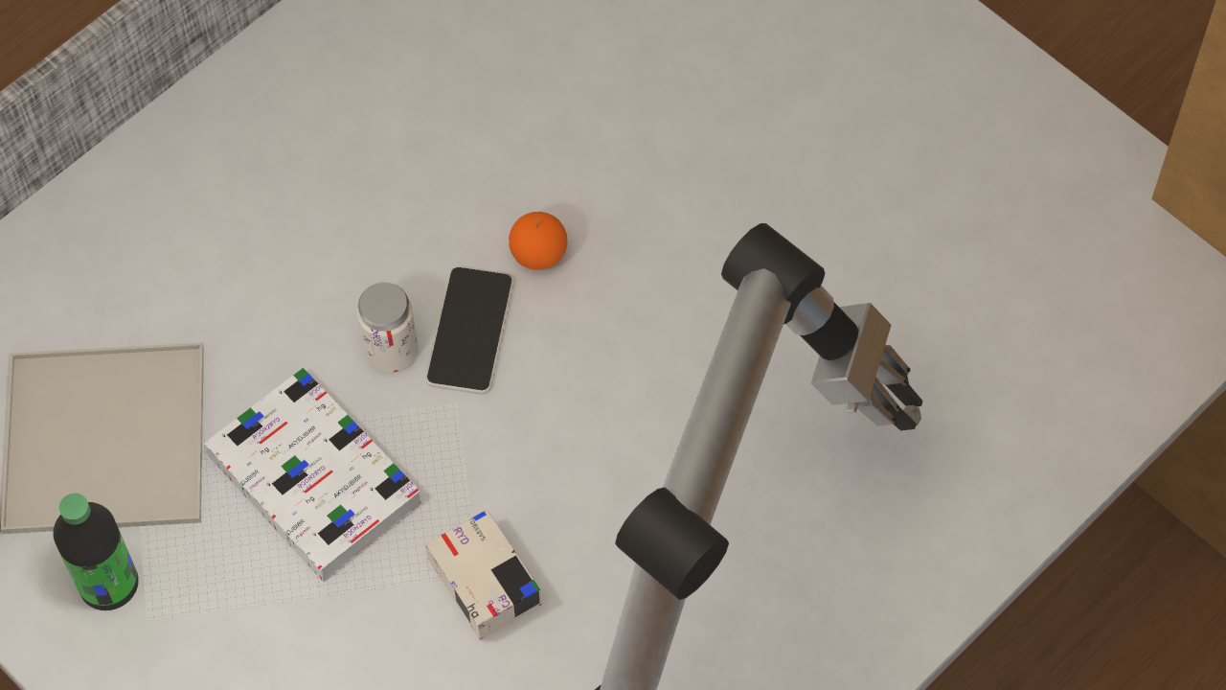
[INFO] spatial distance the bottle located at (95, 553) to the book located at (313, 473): 28 centimetres.
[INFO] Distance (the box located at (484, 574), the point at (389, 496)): 15 centimetres.
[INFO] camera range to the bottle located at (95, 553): 278 centimetres.
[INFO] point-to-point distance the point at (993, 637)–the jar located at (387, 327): 106 centimetres.
